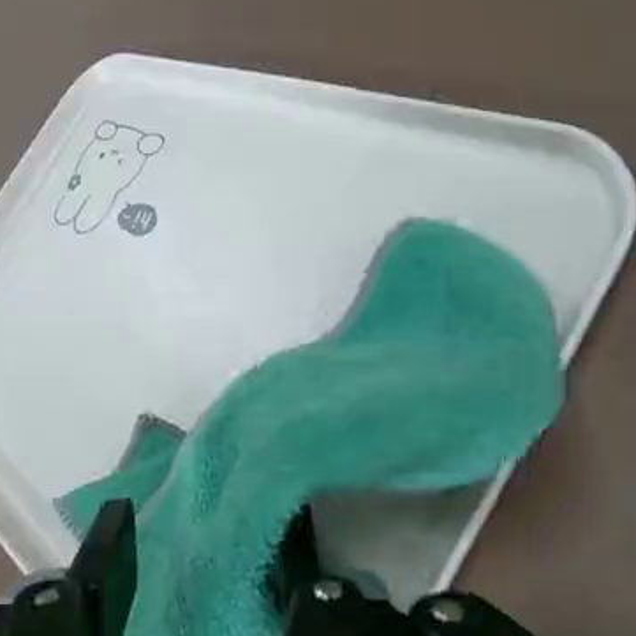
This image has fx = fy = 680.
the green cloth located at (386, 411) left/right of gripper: Right.
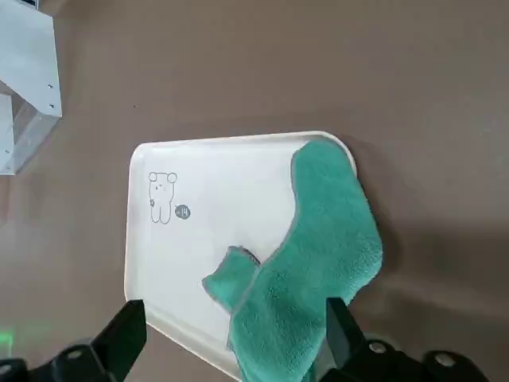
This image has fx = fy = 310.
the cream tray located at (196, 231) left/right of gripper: Left.
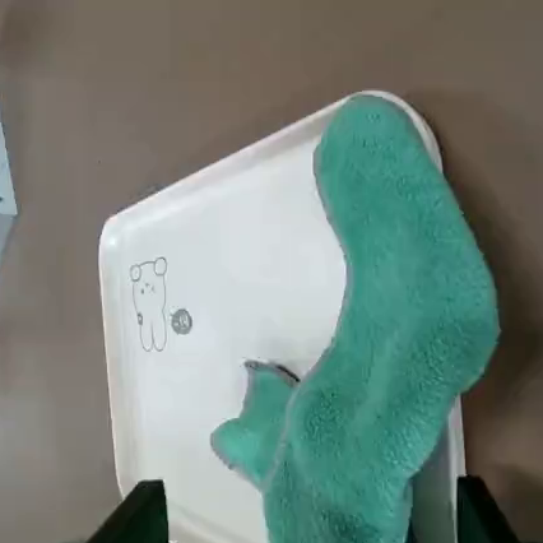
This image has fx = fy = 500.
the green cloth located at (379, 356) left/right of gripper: Right.
